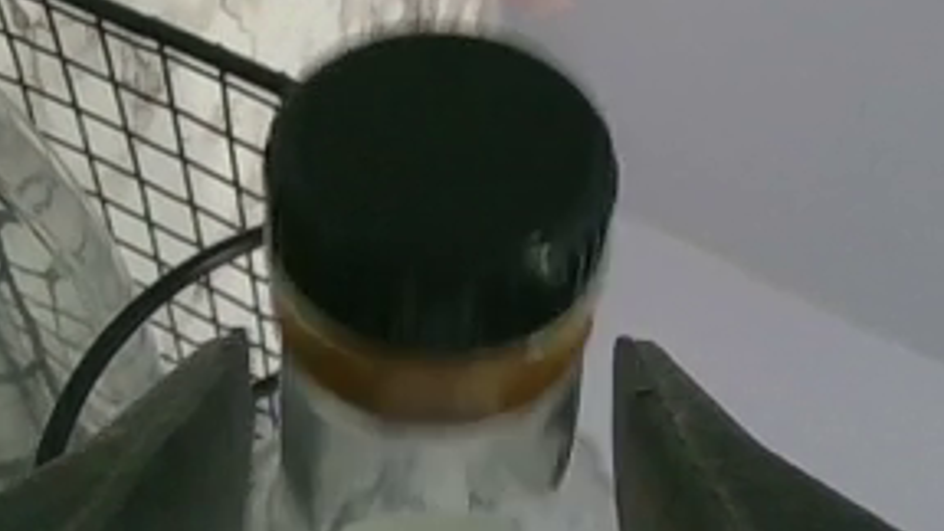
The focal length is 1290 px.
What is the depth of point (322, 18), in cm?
41.4
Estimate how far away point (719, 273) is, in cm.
59.4
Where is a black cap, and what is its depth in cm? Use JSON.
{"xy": [437, 165], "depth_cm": 10.2}
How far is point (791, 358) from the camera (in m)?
0.57
